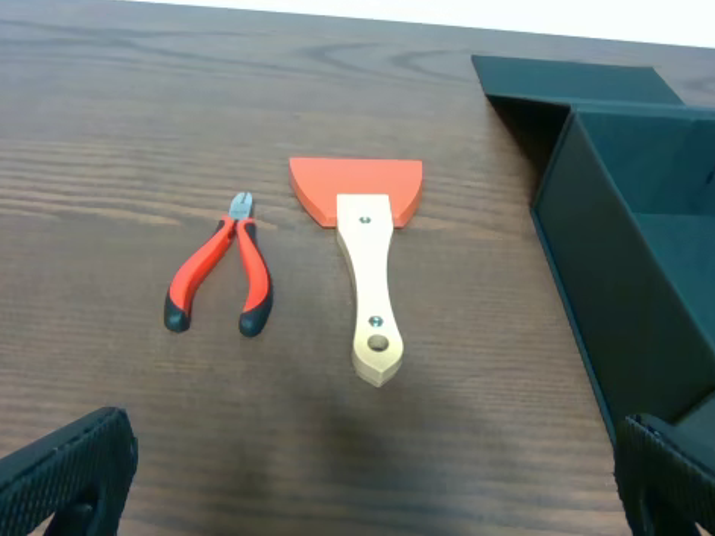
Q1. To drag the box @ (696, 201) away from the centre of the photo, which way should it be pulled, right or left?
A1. right

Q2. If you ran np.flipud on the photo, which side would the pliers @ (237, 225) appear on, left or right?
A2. left

